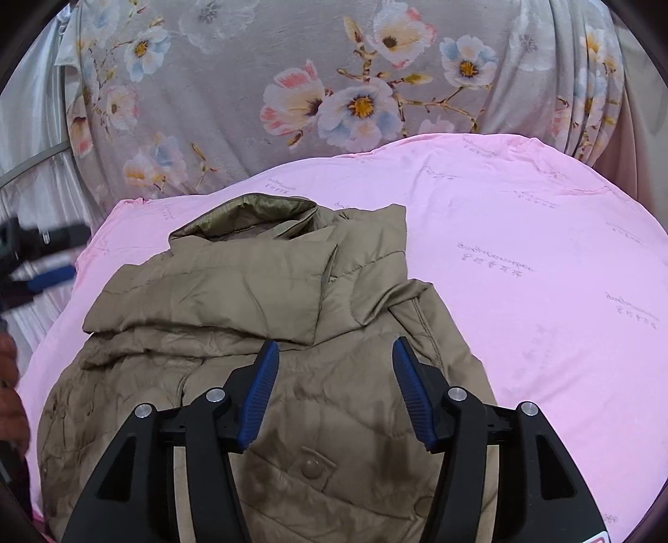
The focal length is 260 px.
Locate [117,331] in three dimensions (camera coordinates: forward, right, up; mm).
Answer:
(217, -250, -59)

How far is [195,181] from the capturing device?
68.0 cm

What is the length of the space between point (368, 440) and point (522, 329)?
167mm

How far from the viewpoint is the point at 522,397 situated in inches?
5.63

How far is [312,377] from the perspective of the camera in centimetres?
17.4

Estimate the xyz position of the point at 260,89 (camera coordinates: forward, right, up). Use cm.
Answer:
(49.3, -18.3, 46.8)

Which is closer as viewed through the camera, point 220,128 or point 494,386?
point 494,386

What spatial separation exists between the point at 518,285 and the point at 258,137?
0.669m

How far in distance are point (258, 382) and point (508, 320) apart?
0.718 feet

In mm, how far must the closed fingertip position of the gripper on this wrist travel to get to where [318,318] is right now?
86

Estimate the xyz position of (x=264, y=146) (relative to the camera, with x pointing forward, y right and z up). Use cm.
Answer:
(62.1, -19.2, 36.3)

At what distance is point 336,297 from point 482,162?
1.775ft

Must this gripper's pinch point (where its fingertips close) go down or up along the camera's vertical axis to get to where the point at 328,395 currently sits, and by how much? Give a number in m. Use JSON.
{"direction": "down", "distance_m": 0.040}

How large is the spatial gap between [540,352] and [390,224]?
20.6 cm

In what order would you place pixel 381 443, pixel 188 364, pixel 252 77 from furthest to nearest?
1. pixel 252 77
2. pixel 188 364
3. pixel 381 443

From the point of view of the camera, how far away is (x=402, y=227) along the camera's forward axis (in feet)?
0.917

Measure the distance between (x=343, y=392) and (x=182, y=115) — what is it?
75.5cm

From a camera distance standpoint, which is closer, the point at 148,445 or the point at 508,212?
the point at 148,445

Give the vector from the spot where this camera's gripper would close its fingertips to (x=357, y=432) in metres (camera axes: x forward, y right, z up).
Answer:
(0.012, 0.012, -0.057)

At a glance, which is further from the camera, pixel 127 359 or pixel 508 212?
pixel 508 212

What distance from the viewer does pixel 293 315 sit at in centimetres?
21.5

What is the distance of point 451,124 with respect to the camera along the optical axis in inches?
22.18

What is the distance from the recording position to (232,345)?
20.3cm

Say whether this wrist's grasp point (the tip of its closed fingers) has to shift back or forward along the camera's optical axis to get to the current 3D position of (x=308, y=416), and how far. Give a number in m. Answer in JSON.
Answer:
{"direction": "forward", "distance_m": 0.025}

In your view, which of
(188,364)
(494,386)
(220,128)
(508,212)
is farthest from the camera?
(220,128)

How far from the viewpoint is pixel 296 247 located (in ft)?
0.869

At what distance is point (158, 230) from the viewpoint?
540mm
